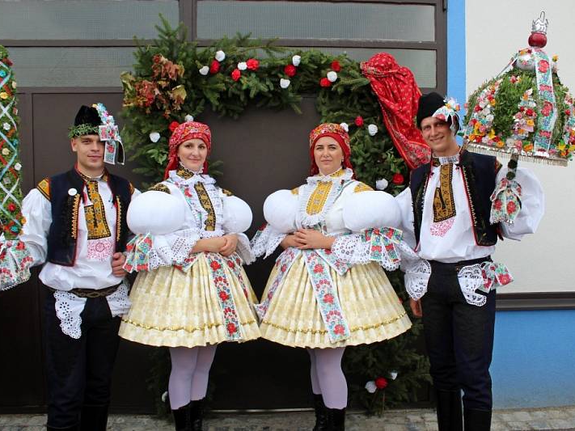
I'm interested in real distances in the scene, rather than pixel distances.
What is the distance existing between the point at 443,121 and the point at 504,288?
1804 mm

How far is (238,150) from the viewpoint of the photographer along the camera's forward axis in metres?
3.78

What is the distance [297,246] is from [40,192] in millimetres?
1433

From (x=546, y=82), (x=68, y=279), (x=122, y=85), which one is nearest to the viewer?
(x=546, y=82)

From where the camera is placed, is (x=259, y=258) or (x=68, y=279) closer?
(x=68, y=279)

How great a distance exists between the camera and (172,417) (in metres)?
3.70

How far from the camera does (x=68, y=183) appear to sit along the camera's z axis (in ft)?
9.16

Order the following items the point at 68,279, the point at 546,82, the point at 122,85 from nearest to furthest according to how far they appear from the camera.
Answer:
1. the point at 546,82
2. the point at 68,279
3. the point at 122,85

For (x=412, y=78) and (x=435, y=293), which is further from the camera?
(x=412, y=78)

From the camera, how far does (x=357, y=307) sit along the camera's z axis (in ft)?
9.37

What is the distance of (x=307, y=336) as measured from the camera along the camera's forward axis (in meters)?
2.83

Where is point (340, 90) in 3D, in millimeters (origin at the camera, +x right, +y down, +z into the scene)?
(373, -870, 3589)

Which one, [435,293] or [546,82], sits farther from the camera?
[435,293]

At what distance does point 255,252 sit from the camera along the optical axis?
128 inches

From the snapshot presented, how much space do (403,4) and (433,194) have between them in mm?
1850

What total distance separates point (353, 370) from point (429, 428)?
2.15 feet

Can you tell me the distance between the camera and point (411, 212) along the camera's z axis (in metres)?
2.99

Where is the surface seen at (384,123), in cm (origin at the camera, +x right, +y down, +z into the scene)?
(69, -65, 363)

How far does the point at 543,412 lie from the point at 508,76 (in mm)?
2741

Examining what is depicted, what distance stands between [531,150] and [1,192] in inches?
99.1

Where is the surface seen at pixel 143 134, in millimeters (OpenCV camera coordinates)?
(-980, -551, 3537)

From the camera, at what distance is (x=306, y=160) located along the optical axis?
381 cm

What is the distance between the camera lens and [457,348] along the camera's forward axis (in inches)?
106
